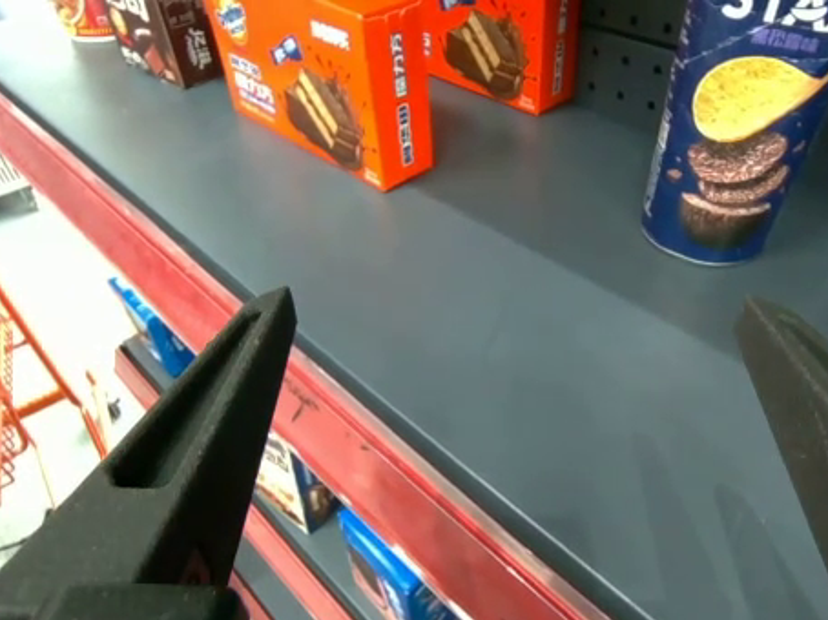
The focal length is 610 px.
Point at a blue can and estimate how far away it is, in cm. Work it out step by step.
Position in the image: (765, 48)
Endpoints: (667, 102), (812, 138)
Apparent span = √((812 − 667)² + (138 − 102)²) = 149 px
Actual span ≈ 7.0 cm
Depth = focal length × actual span ÷ apparent span = 610 × 7.0 ÷ 149 = 28.7 cm
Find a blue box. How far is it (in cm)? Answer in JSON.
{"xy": [416, 613], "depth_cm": 54.1}
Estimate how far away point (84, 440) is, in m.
1.289
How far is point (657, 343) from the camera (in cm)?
29.8
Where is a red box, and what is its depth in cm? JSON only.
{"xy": [323, 55], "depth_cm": 35.4}
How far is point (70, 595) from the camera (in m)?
0.063
